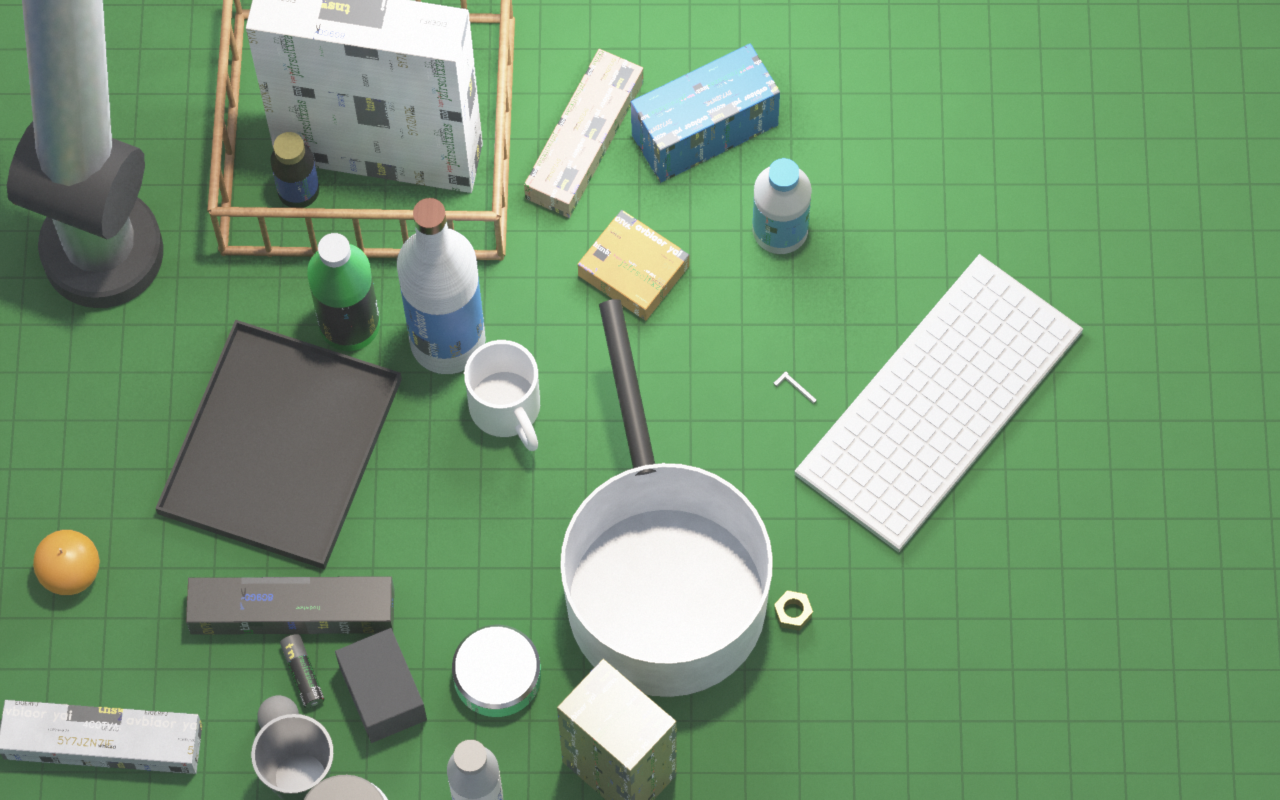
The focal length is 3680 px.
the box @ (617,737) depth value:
11.0 ft
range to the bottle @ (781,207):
11.9 ft
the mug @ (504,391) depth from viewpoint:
12.0 ft
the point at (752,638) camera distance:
11.6 ft
